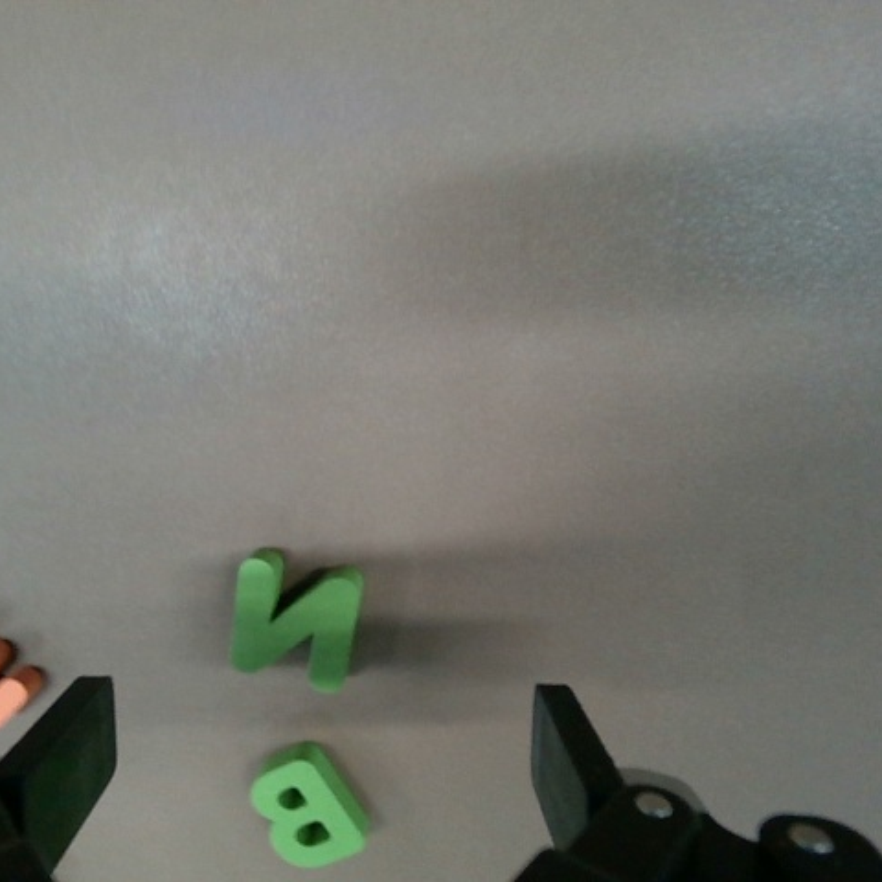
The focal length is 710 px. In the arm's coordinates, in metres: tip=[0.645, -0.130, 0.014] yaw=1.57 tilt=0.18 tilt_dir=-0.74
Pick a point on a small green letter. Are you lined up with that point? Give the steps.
Small green letter: at (300, 794)
Spot straight below the gripper: (334, 686)
Error right in the picture ≈ -0.012 m
Error up in the picture ≈ -0.038 m
Picture right, in the arm's axes = (cos(yaw), sin(yaw)) = (cos(1.57), sin(1.57)) = (0.001, 1.000)
Picture up, in the arm's axes = (-sin(yaw), cos(yaw)) = (-1.000, 0.001)
Move = error right * picture right + error up * picture up = -0.012 * (0.001, 1.000) + (-0.038) * (-1.000, 0.001) = (0.038, -0.012) m
Target = tip + move = (0.645, -0.130) + (0.038, -0.012) = (0.683, -0.142) m
Length of the move = sqrt(0.038^2 + (-0.012)^2) = 0.040 m
Lined up (within 0.02 m)? 0.040 >= 0.02, so no
